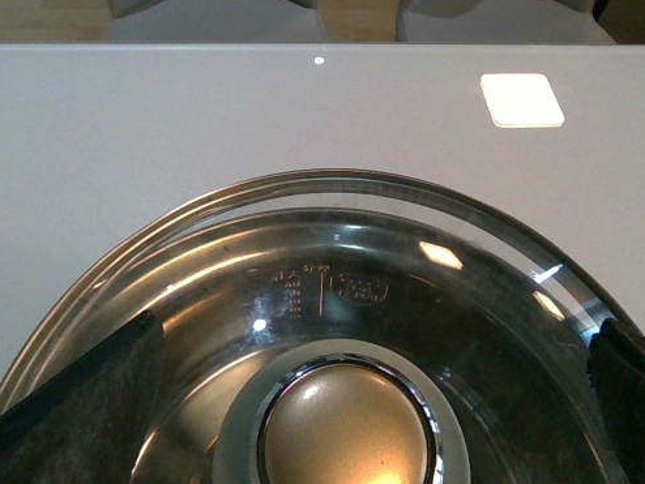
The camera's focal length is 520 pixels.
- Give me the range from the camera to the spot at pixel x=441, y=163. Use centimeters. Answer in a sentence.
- In this image, the depth of the spot at pixel x=441, y=163 is roughly 45.3 centimeters.
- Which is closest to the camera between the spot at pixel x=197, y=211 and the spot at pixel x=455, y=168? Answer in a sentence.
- Between the spot at pixel x=197, y=211 and the spot at pixel x=455, y=168, the one that comes first in depth is the spot at pixel x=197, y=211.
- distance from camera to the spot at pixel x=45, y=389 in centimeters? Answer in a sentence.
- The camera sees the spot at pixel x=45, y=389 at a depth of 7.7 centimeters.
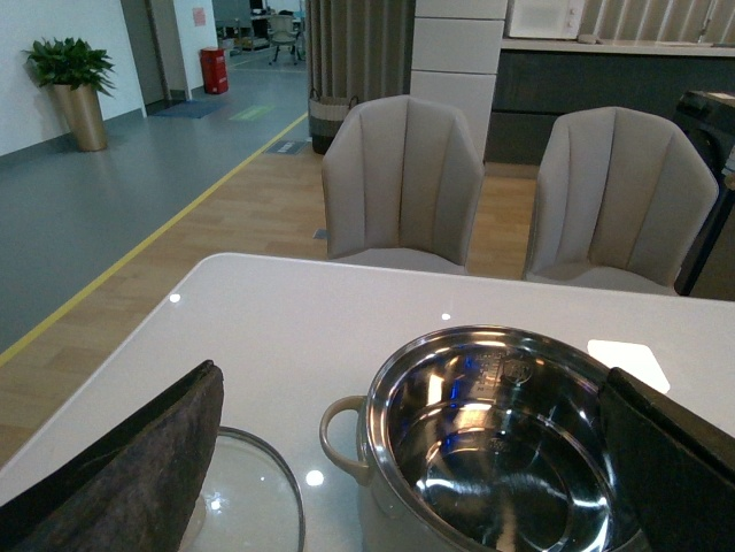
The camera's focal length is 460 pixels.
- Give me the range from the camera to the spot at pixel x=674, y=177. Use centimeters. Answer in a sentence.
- In this image, the depth of the spot at pixel x=674, y=177 is roughly 126.5 centimeters.
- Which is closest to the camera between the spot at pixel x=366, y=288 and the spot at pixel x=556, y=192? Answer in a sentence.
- Between the spot at pixel x=366, y=288 and the spot at pixel x=556, y=192, the one that comes first in depth is the spot at pixel x=366, y=288.
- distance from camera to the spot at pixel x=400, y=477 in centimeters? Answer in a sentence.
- The camera sees the spot at pixel x=400, y=477 at a depth of 31.5 centimeters.
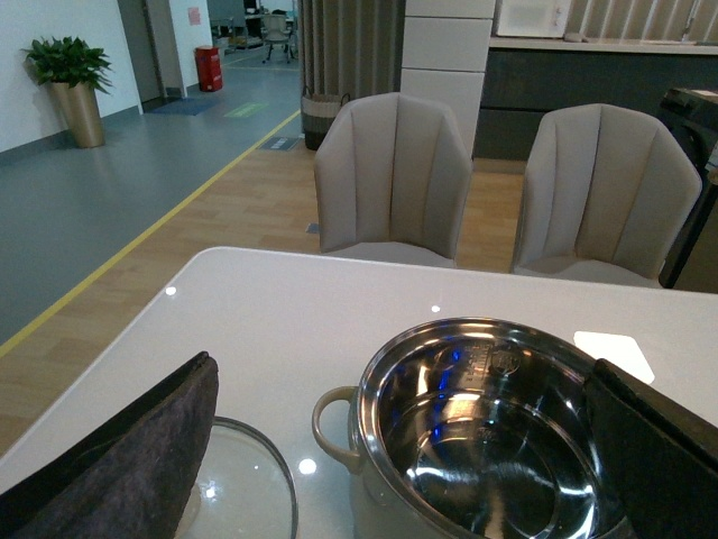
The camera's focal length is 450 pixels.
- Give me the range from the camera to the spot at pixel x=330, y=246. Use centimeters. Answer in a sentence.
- In this image, the depth of the spot at pixel x=330, y=246 is roughly 148.8 centimeters.
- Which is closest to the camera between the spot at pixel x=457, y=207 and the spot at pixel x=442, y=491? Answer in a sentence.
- Between the spot at pixel x=457, y=207 and the spot at pixel x=442, y=491, the one that comes first in depth is the spot at pixel x=442, y=491.
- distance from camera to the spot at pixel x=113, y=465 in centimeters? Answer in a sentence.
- The camera sees the spot at pixel x=113, y=465 at a depth of 6.6 centimeters.
